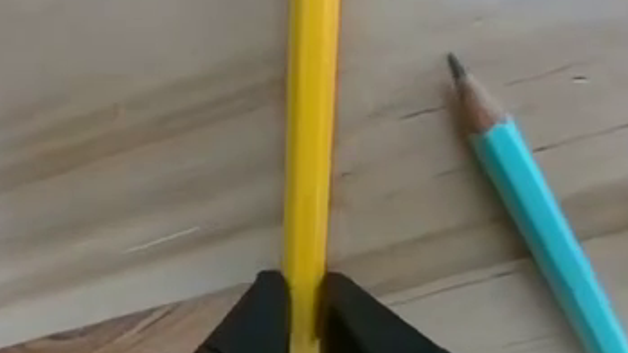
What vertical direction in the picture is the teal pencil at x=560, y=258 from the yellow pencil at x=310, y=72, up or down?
down
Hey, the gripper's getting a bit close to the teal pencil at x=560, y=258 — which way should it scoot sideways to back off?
left
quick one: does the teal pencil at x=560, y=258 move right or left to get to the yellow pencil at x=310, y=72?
left
